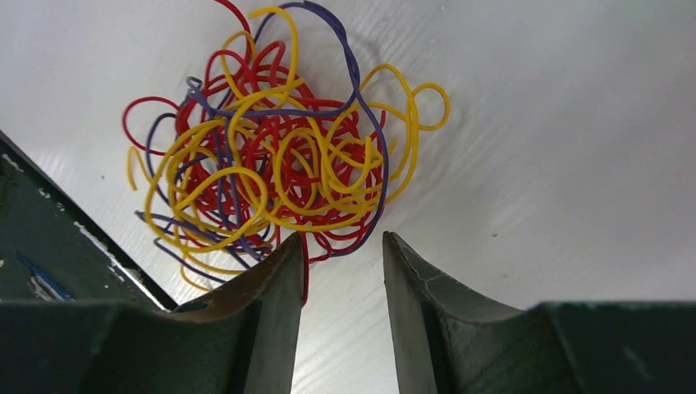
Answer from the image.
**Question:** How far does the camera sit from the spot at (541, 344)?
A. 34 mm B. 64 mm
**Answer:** A

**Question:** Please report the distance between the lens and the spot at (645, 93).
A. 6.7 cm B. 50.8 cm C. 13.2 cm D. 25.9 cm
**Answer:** C

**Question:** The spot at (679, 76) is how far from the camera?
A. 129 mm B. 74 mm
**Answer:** A

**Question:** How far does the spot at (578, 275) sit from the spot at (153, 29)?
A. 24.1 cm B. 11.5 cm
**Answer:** A

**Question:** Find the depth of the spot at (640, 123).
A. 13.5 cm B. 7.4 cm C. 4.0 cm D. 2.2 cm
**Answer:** A

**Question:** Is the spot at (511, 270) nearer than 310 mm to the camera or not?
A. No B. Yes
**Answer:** B

